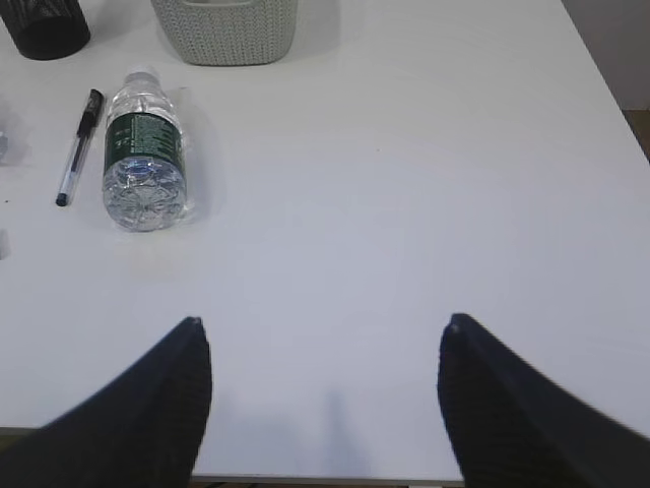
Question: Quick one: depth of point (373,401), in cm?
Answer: 32.7 centimeters.

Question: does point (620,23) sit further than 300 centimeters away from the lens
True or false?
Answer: False.

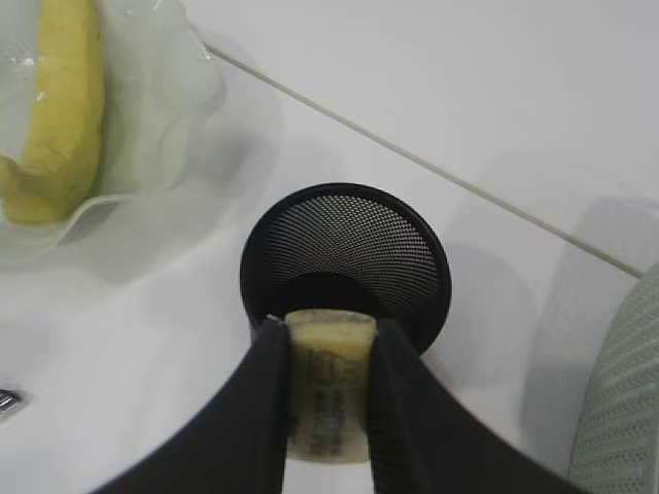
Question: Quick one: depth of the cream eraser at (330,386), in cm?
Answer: 10.7 centimeters.

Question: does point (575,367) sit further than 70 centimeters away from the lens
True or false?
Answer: False.

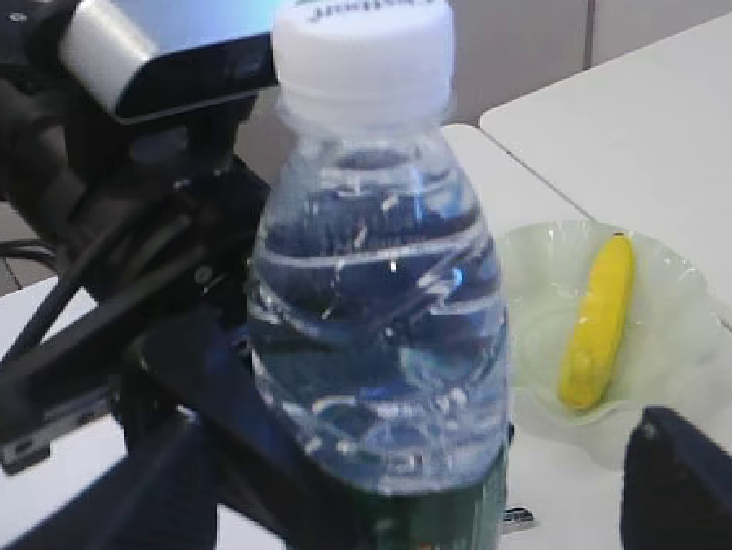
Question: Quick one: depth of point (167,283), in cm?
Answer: 26.0 centimeters.

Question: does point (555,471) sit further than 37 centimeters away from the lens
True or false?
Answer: True.

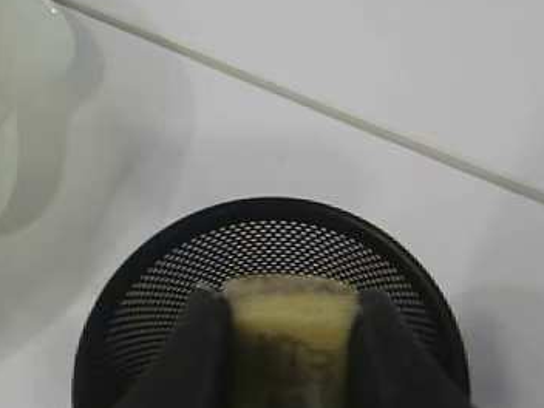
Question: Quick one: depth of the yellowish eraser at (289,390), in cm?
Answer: 10.9 centimeters.

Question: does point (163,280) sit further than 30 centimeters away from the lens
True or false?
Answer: False.

